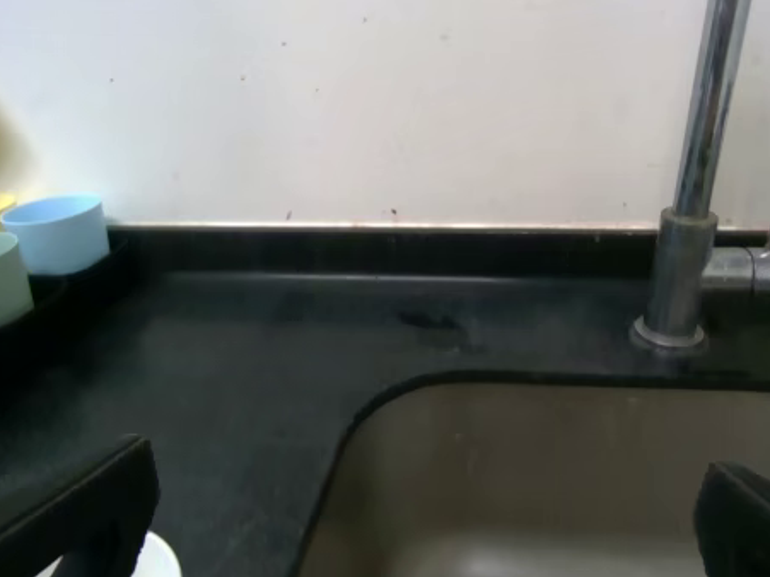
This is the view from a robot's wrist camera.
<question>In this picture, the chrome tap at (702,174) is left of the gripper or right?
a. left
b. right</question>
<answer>b</answer>
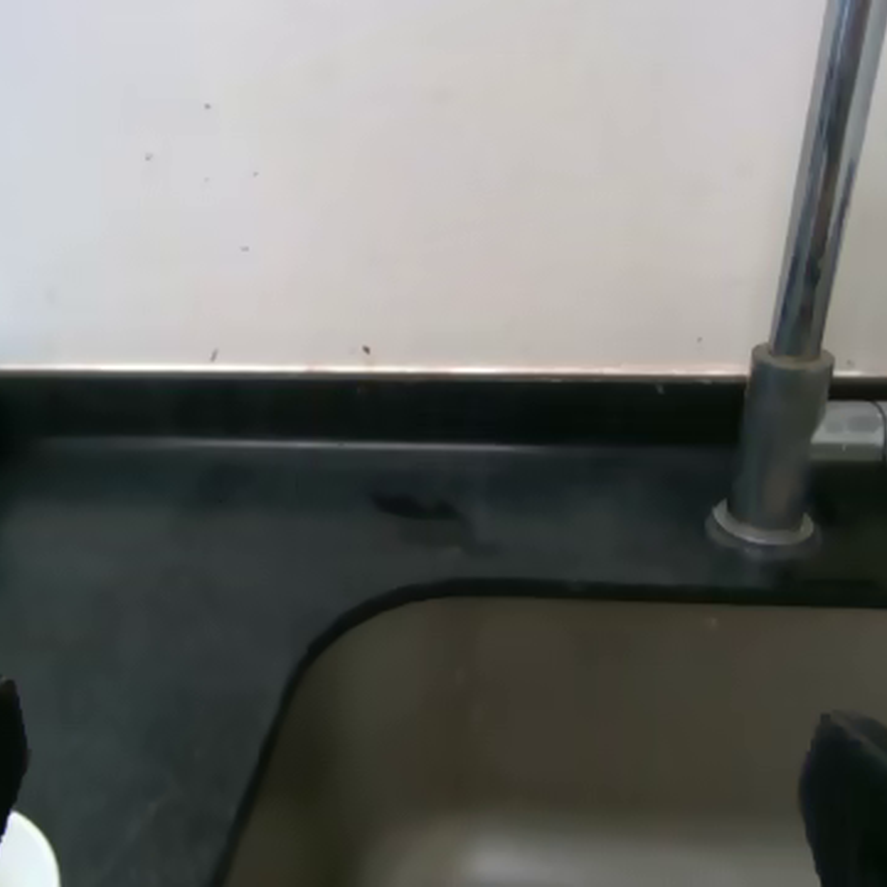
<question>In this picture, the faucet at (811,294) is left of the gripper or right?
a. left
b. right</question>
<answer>b</answer>
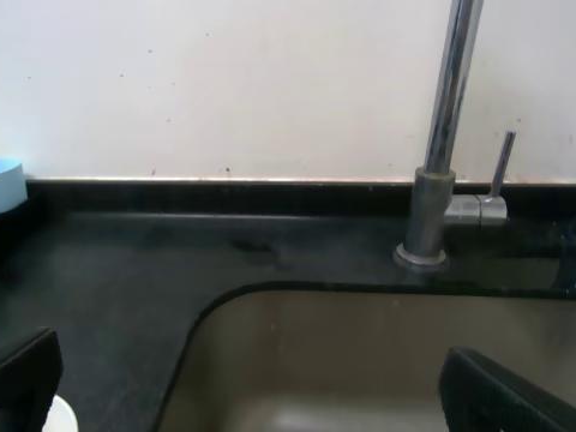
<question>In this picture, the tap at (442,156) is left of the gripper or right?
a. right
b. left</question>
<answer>a</answer>
